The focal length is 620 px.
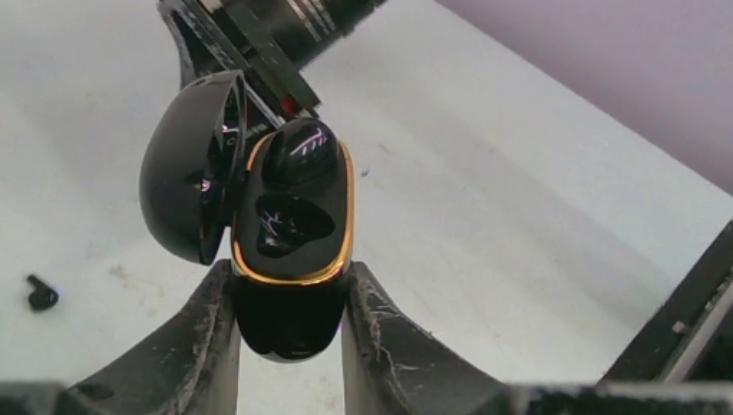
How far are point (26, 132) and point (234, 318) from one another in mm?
441

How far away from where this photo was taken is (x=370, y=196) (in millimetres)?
540

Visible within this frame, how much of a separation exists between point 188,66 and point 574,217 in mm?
427

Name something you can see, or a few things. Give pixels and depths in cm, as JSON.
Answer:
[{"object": "black charging case", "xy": [294, 214], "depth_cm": 11.8}]

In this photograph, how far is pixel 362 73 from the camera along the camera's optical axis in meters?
0.677

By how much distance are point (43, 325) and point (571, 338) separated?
0.381m

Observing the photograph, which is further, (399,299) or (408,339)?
(399,299)

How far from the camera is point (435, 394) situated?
0.248 ft

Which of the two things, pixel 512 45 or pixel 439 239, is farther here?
pixel 512 45

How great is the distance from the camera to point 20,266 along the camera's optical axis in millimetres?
387

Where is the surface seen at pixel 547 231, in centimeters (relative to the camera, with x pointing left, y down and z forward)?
(-16.2, 2.2, 57.9)

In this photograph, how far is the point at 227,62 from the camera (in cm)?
29.0

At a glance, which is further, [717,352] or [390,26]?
[390,26]

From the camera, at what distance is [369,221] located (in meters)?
0.517

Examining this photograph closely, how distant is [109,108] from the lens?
0.521m

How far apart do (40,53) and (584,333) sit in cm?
53.3

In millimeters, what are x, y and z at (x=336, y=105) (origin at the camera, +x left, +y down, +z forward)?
(32, -103, 622)

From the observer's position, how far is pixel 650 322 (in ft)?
1.774
